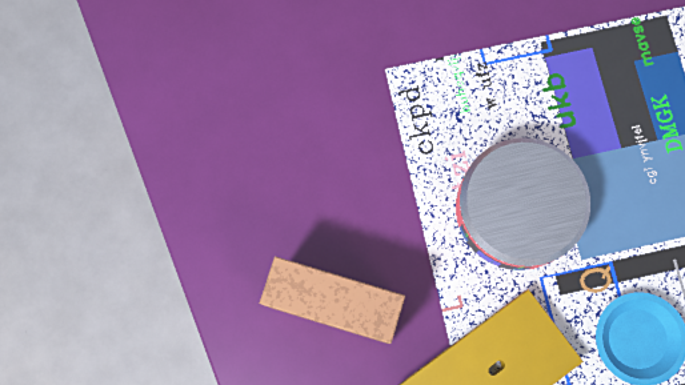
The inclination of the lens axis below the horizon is 78 deg.
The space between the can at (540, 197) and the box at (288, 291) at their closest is 0.059 metres.
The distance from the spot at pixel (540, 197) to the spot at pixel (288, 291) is 0.172 metres.
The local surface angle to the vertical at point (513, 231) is 90 deg.
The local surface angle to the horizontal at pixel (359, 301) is 0 deg.
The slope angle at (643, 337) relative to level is 0 deg.
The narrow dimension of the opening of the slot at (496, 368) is 0.006 metres.
